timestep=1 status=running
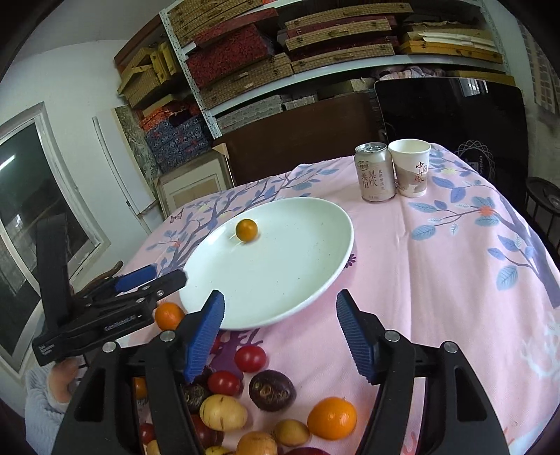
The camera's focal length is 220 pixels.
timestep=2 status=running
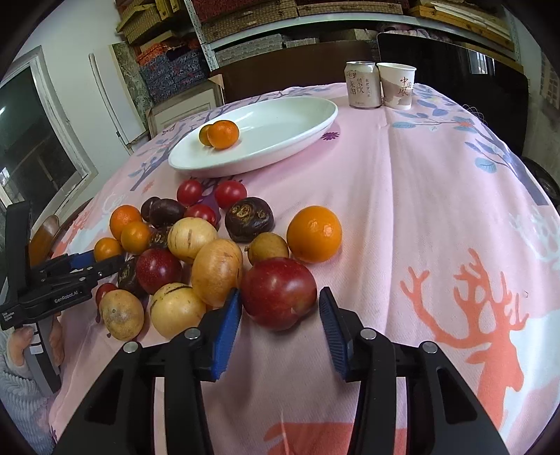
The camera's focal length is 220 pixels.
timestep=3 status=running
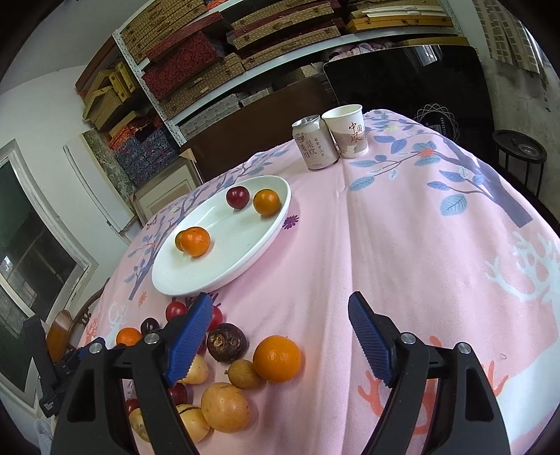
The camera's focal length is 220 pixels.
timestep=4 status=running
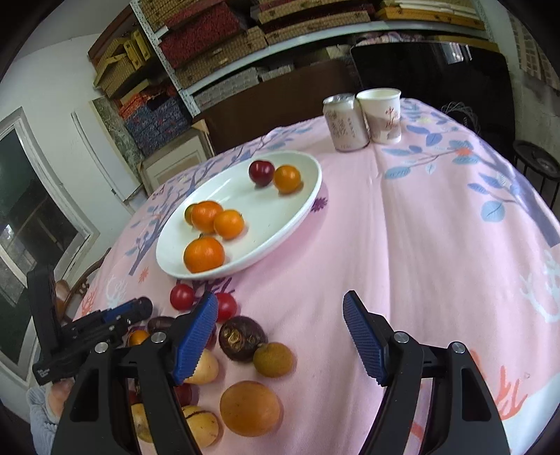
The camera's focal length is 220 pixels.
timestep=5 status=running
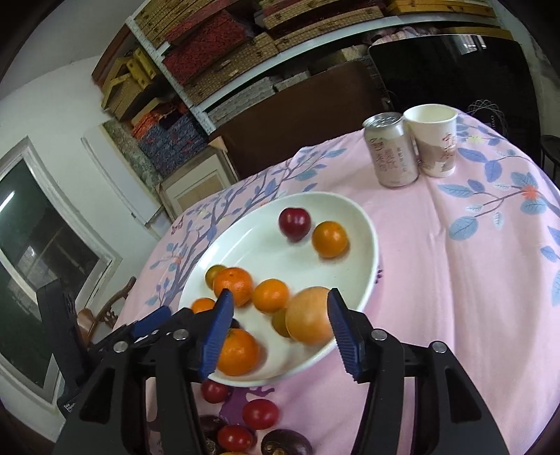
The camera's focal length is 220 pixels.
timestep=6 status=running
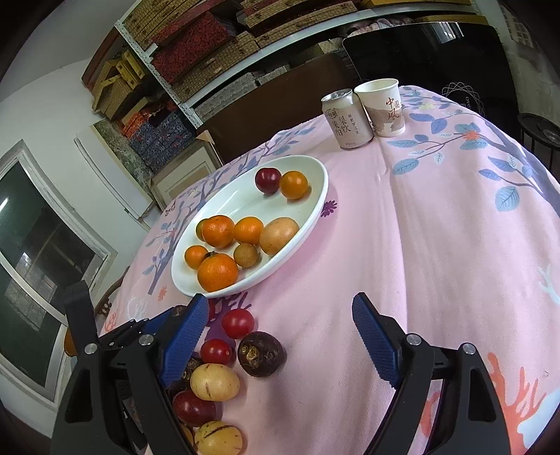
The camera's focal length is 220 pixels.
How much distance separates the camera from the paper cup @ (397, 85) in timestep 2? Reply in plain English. The estimated depth of the paper cup @ (397, 85) in timestep 2 from the camera is 0.258 m.
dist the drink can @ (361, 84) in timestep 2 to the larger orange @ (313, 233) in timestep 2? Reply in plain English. Measured point to point, the drink can @ (361, 84) in timestep 2 and the larger orange @ (313, 233) in timestep 2 are 0.330 m apart.
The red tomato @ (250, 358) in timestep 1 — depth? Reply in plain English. The red tomato @ (250, 358) in timestep 1 lies at roughly 0.179 m from the camera.
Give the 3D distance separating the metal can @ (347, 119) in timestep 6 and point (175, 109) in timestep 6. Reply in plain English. The direct distance between the metal can @ (347, 119) in timestep 6 and point (175, 109) in timestep 6 works out to 1.278 m.
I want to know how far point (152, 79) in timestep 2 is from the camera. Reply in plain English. In camera coordinates, point (152, 79) in timestep 2 has a depth of 1.029 m.
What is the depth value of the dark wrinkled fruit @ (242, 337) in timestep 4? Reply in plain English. The picture puts the dark wrinkled fruit @ (242, 337) in timestep 4 at a depth of 0.153 m.
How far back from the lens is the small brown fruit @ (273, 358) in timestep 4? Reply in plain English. From where the picture was taken, the small brown fruit @ (273, 358) in timestep 4 is about 0.131 m away.
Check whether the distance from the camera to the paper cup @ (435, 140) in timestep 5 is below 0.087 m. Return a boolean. false
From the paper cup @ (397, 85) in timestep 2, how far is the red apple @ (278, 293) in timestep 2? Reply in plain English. Between the paper cup @ (397, 85) in timestep 2 and the red apple @ (278, 293) in timestep 2, the distance is 0.381 m.
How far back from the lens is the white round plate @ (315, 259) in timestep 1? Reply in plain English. Along the camera's viewing axis, the white round plate @ (315, 259) in timestep 1 is 0.278 m out.
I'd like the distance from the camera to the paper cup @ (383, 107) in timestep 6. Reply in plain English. The camera's distance to the paper cup @ (383, 107) in timestep 6 comes out to 0.243 m.
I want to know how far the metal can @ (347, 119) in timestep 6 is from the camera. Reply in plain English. From the lens, the metal can @ (347, 119) in timestep 6 is about 0.278 m away.
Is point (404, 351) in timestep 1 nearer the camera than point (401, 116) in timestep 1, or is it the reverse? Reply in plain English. The nearer to the camera, of point (404, 351) in timestep 1 and point (401, 116) in timestep 1, is point (404, 351) in timestep 1.
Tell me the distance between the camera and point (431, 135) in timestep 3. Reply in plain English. Point (431, 135) in timestep 3 appears at a camera distance of 0.262 m.
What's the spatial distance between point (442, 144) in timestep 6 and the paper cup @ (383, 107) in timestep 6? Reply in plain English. The 3D distance between point (442, 144) in timestep 6 and the paper cup @ (383, 107) in timestep 6 comes to 0.100 m.
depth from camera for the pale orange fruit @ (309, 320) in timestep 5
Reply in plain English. Along the camera's viewing axis, the pale orange fruit @ (309, 320) in timestep 5 is 0.159 m out.
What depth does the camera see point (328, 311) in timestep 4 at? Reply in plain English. Point (328, 311) in timestep 4 sits 0.162 m from the camera.
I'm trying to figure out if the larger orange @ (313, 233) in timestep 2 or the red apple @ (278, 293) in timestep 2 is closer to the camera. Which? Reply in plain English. Looking at the larger orange @ (313, 233) in timestep 2 and the red apple @ (278, 293) in timestep 2, the camera sits closer to the red apple.
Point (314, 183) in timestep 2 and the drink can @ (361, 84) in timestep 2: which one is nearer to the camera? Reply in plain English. Of point (314, 183) in timestep 2 and the drink can @ (361, 84) in timestep 2, the lower depth value goes to point (314, 183) in timestep 2.
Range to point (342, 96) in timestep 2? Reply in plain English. Point (342, 96) in timestep 2 is at a depth of 0.382 m.
